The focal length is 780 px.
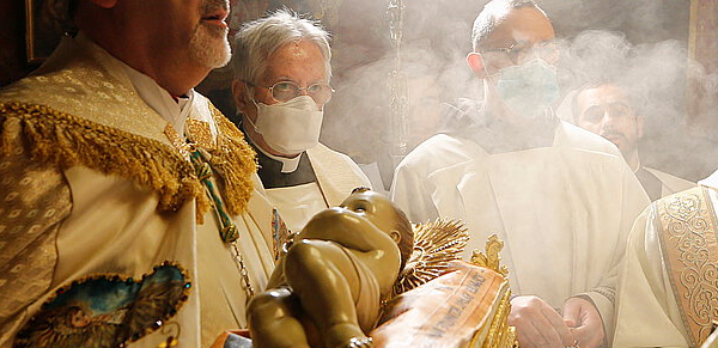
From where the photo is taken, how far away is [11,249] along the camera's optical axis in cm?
159

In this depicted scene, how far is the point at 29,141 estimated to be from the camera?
5.58 feet

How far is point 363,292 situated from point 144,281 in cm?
46

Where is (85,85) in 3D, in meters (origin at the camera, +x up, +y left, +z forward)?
(0.23, 0.69, 1.96)

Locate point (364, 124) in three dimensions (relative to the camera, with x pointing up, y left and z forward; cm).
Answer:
(39, -4, 613)

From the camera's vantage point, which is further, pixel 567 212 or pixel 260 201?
pixel 567 212

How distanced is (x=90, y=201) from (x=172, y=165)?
0.21 metres

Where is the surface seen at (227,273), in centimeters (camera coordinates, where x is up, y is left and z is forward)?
(-27, 36, 217)

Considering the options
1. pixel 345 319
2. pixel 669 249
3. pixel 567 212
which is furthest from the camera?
pixel 567 212

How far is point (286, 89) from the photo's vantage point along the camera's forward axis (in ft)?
11.4

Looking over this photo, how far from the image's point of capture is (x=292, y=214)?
3.49 m

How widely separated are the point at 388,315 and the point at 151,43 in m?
0.97

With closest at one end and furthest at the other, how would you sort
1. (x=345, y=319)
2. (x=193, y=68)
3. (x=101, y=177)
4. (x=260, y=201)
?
(x=345, y=319) < (x=101, y=177) < (x=193, y=68) < (x=260, y=201)

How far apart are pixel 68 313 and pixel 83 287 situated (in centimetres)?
6

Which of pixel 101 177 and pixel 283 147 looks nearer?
pixel 101 177

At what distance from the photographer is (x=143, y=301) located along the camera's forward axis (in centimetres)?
161

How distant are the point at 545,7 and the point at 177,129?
455cm

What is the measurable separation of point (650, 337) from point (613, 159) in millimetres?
1233

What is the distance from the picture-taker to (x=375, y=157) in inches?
240

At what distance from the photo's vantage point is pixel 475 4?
6.08m

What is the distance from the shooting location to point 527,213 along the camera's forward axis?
4059 mm

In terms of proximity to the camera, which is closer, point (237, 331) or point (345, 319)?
point (345, 319)

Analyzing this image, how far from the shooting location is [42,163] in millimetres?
1694
